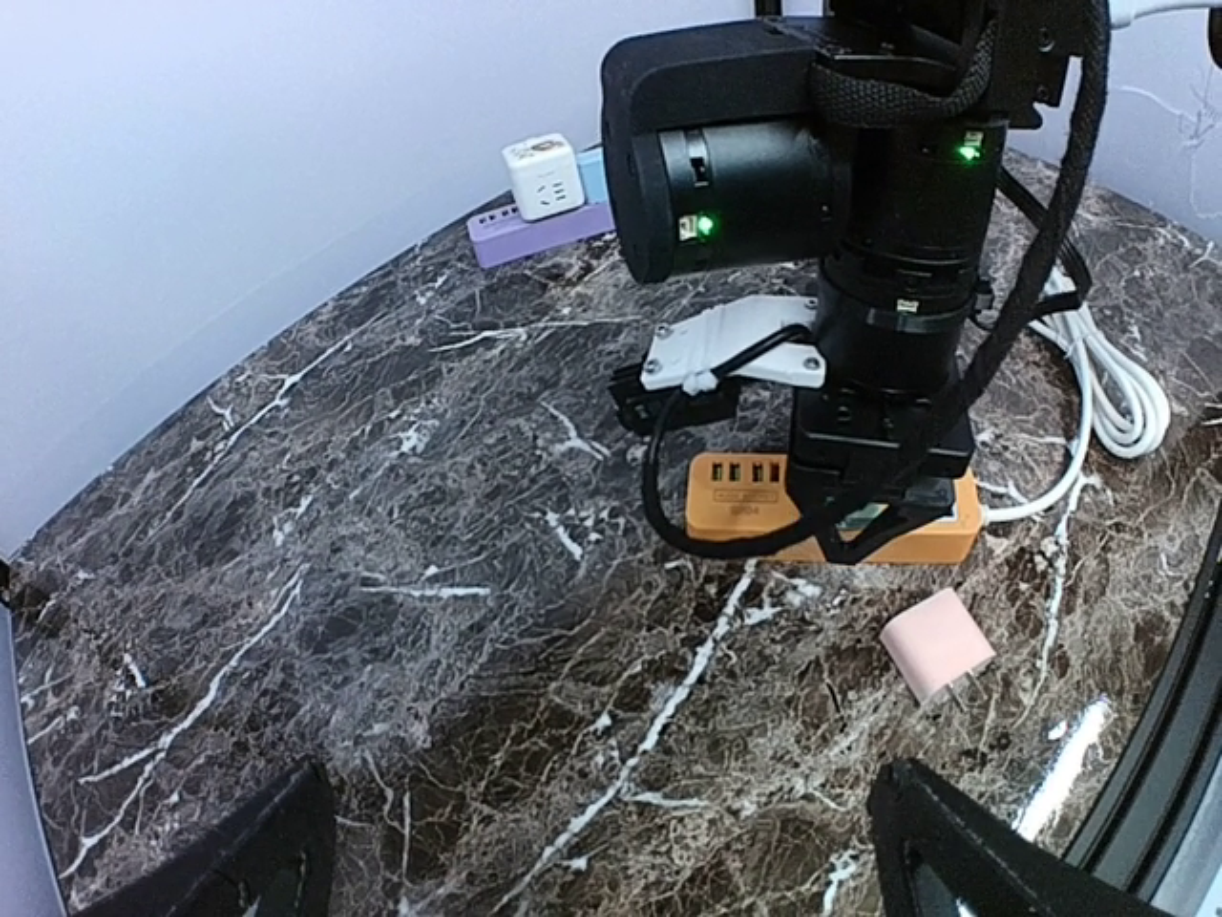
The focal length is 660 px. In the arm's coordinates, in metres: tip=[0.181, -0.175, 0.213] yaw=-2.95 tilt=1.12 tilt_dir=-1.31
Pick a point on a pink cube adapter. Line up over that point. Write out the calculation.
Pink cube adapter: pixel (936, 644)
Where the gripper would land: (677, 878)
Error right in the image ~ 0.129 m
Error up in the image ~ 0.088 m
Image right, in the arm's axes = (cos(yaw), sin(yaw)) = (cos(-2.95), sin(-2.95)) = (-0.982, -0.190)
Image up, in the arm's axes = (-sin(yaw), cos(yaw)) = (0.190, -0.982)
Move = error right * image right + error up * image up = 0.129 * (-0.982, -0.190) + 0.088 * (0.190, -0.982) = (-0.110, -0.111) m
Target = tip + move = (0.181, -0.175) + (-0.110, -0.111) = (0.071, -0.286) m
Length of the move = sqrt((-0.110)**2 + (-0.111)**2) = 0.156 m
Lined up before moving (within 0.02 m)? 0.156 >= 0.02, so no
